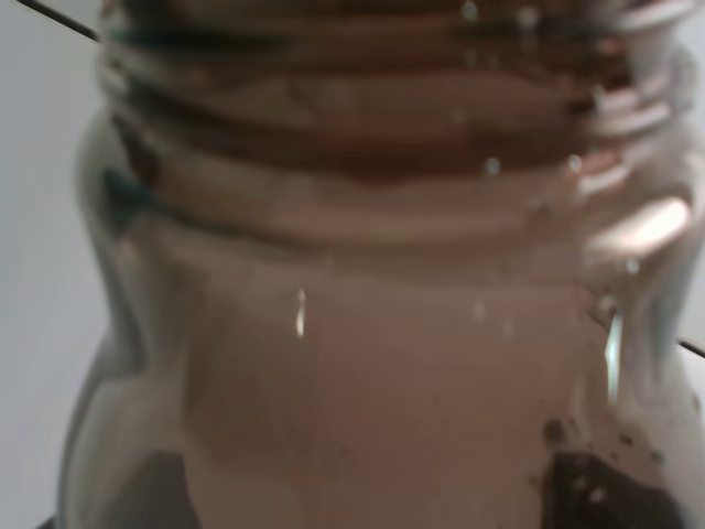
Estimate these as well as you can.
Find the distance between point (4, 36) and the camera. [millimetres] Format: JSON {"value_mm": 347}
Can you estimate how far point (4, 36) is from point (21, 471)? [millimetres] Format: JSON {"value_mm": 221}
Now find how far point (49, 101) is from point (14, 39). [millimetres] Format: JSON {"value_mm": 38}
